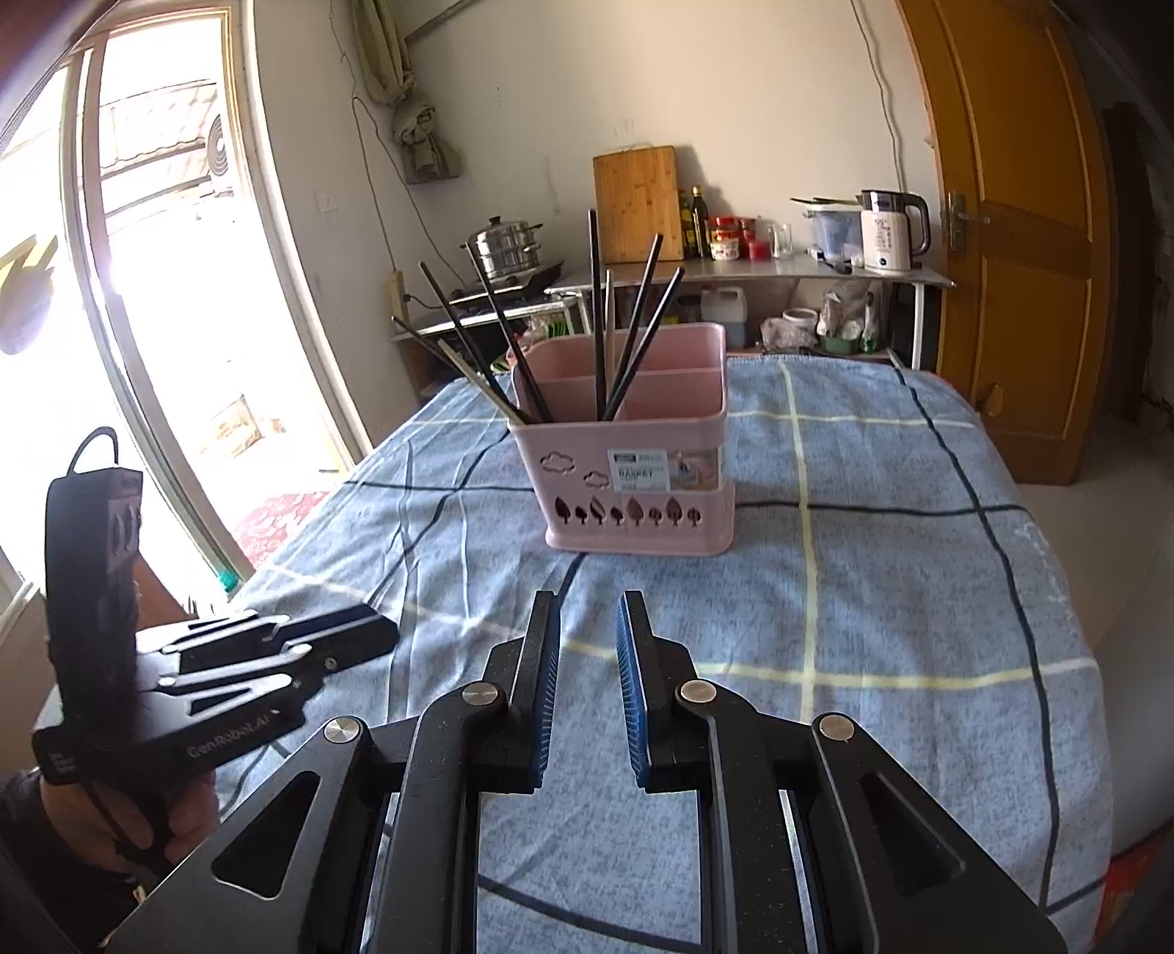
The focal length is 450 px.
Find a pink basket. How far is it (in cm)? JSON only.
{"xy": [642, 481], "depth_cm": 29.9}
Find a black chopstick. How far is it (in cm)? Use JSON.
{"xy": [642, 349], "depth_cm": 23.8}
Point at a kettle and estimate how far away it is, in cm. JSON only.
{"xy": [886, 230], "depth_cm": 82.1}
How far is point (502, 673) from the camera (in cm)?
8.7
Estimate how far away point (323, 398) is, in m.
1.36
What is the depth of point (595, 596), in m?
0.30
